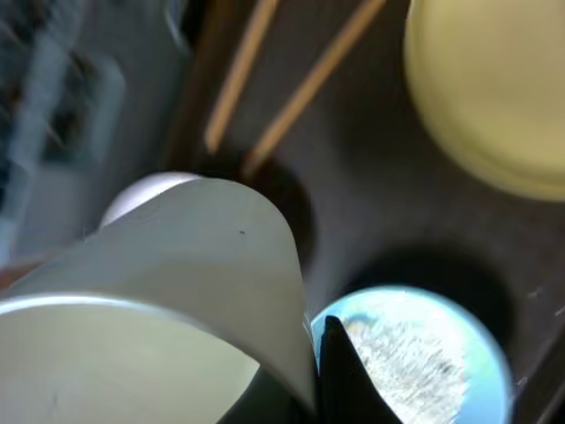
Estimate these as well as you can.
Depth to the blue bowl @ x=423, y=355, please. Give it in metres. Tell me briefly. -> In camera coordinates, the blue bowl @ x=423, y=355 has a depth of 0.246m.
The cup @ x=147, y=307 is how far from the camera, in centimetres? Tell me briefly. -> Measured from the camera, the cup @ x=147, y=307 is 6.6cm away.
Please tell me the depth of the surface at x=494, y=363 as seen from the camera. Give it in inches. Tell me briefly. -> The surface at x=494, y=363 appears at a camera distance of 9.1in.
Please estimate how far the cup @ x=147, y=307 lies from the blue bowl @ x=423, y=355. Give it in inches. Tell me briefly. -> The vector from the cup @ x=147, y=307 to the blue bowl @ x=423, y=355 has a length of 9.0in.
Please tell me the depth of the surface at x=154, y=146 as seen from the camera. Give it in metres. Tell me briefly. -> The depth of the surface at x=154, y=146 is 0.282m.
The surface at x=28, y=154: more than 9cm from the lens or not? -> Yes.
